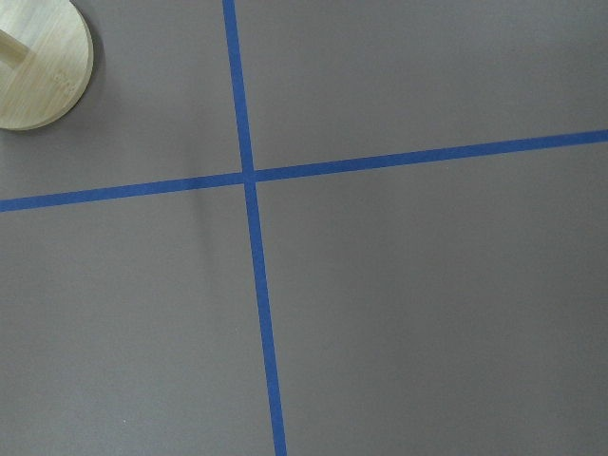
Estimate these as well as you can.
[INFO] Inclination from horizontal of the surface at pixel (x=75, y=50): 2°
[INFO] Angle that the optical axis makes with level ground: 89°
